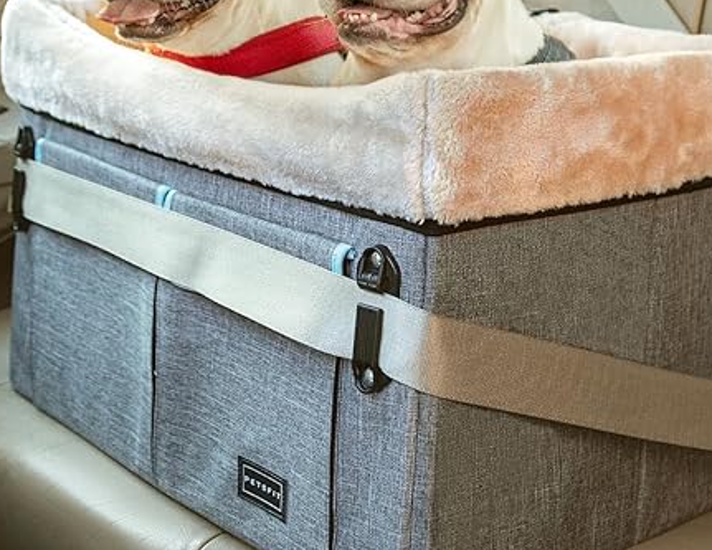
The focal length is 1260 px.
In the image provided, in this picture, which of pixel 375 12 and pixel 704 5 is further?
pixel 704 5

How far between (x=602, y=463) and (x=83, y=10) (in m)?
0.70

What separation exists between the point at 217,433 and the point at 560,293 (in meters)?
0.32

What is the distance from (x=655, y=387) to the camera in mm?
986

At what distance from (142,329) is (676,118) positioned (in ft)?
1.62

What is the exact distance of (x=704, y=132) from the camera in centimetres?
98

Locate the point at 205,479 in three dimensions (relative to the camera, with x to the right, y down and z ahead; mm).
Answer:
(-127, 173, 1079)

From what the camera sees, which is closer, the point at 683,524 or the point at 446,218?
the point at 446,218

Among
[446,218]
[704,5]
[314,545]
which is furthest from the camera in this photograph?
[704,5]

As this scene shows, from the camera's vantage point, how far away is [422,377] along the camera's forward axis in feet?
2.82

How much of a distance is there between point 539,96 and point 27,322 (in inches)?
26.4

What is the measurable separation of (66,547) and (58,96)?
0.41 metres

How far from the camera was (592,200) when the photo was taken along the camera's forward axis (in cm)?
92

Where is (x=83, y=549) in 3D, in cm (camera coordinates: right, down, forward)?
(-24, 24, 112)

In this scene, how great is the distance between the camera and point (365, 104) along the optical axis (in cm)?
86

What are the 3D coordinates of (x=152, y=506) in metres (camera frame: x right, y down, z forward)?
(-0.18, 0.20, 1.12)

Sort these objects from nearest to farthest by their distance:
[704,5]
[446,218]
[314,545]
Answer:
[446,218]
[314,545]
[704,5]

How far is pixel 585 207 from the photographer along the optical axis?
0.92 metres

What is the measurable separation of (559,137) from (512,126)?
0.05 m

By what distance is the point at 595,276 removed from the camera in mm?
941

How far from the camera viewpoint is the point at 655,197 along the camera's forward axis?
3.18 feet

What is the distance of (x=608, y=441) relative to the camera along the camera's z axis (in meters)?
1.00
